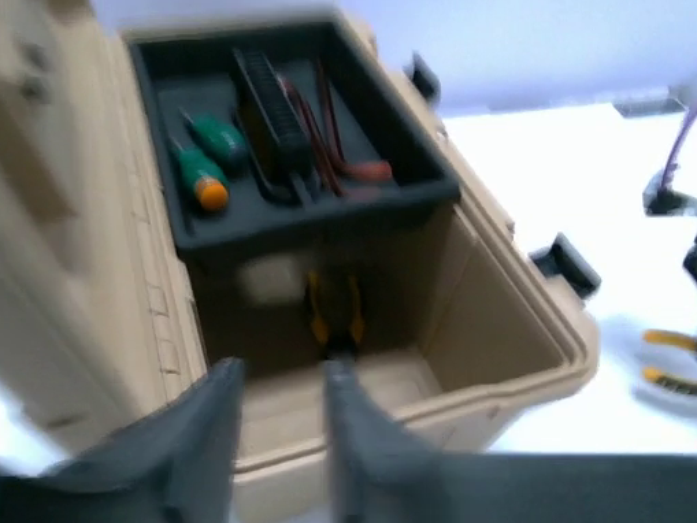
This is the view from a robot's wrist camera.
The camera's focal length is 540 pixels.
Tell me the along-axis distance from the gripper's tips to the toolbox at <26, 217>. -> 4.3in
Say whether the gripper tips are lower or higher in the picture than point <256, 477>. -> higher
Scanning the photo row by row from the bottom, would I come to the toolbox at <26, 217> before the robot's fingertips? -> no
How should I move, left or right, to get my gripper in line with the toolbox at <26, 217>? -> left
